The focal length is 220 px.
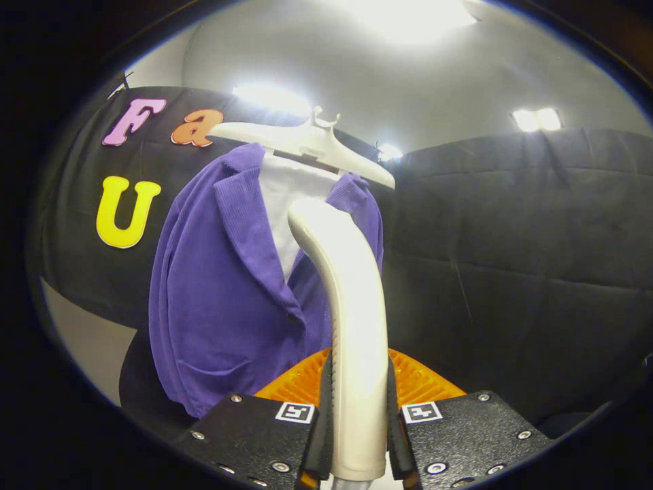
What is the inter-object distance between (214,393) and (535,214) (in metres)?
0.924

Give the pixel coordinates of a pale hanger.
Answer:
[305, 139]

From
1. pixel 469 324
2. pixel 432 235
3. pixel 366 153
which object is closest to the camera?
pixel 469 324

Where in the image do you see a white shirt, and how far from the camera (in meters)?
[285,197], 0.337 meters

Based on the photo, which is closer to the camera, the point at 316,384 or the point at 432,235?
the point at 316,384

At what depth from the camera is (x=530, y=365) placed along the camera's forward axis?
1.076 feet

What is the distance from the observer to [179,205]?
10.76 inches

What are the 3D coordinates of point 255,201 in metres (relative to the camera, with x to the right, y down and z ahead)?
(-0.101, -0.070, 0.297)

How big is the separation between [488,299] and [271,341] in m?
0.615

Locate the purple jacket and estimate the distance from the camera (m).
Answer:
(224,285), 0.281 m

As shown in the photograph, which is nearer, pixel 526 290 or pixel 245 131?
pixel 245 131

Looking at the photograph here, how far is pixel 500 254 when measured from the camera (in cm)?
52.8

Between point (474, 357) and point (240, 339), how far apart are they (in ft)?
2.188

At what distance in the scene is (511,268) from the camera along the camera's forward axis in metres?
0.486

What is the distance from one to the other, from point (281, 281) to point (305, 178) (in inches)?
7.41

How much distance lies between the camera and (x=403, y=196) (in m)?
1.003

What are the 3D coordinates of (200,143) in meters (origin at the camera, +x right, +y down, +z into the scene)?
(-0.558, -0.494, 0.746)

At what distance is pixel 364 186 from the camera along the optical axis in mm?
372

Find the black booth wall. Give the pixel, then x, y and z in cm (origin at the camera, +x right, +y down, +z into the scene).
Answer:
[530, 258], at (57.1, 3.9, 43.6)

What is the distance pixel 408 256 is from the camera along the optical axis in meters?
0.874

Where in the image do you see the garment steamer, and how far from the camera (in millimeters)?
[353,320], 109 millimeters

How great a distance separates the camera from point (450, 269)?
0.680m
